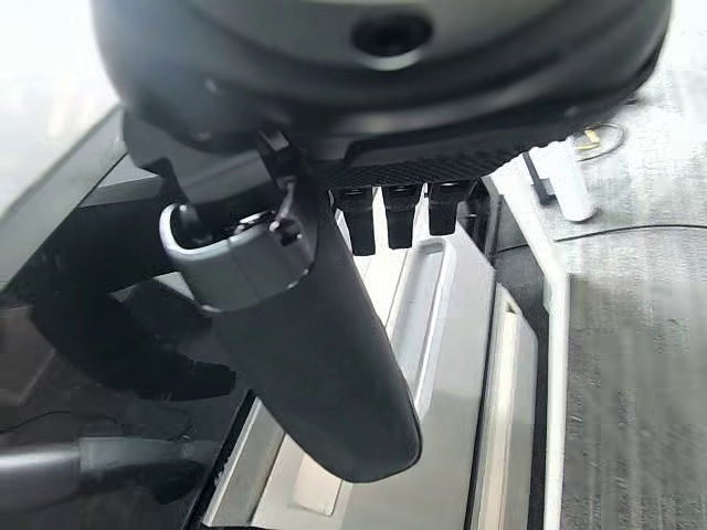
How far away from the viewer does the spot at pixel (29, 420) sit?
9.4 cm
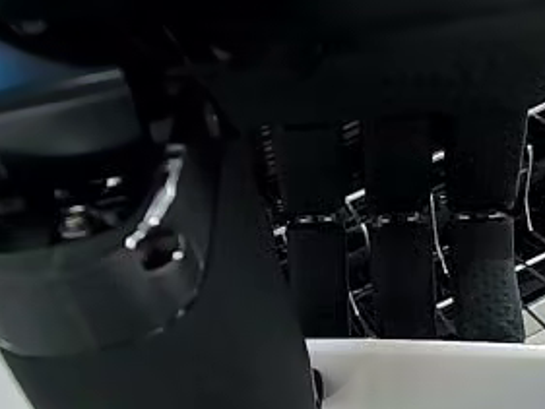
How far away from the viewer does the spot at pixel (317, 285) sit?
13.3 cm
